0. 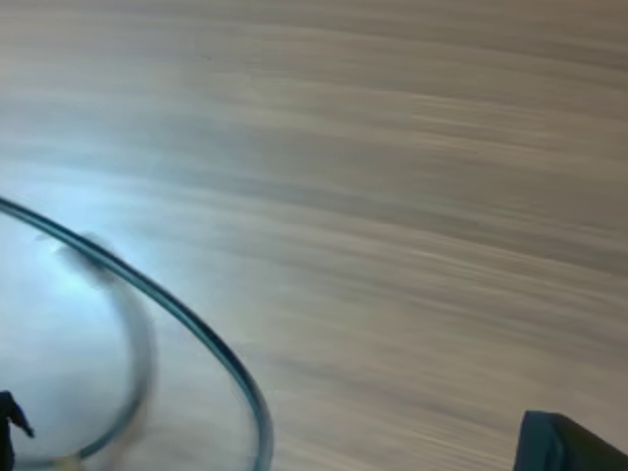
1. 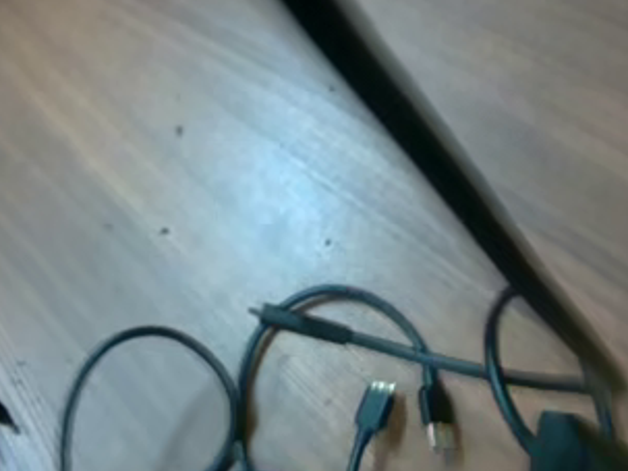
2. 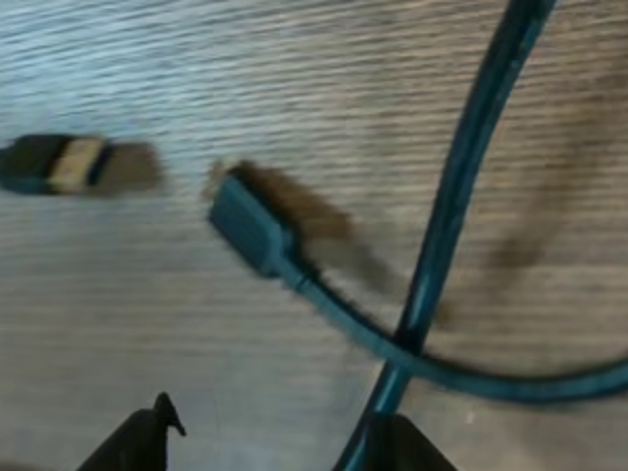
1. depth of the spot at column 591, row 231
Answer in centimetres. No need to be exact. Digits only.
13
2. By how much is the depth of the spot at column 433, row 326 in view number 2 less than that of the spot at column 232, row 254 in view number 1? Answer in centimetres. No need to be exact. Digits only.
28
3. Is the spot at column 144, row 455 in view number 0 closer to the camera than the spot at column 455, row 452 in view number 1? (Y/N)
N
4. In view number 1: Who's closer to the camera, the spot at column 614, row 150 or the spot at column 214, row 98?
spot at column 614, row 150
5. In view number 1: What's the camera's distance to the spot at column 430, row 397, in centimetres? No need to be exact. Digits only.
35
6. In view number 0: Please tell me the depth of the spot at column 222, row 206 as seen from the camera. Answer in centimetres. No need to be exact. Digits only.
45
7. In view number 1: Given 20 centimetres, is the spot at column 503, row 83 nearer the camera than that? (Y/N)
N
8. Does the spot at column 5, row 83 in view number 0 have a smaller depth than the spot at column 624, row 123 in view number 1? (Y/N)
N
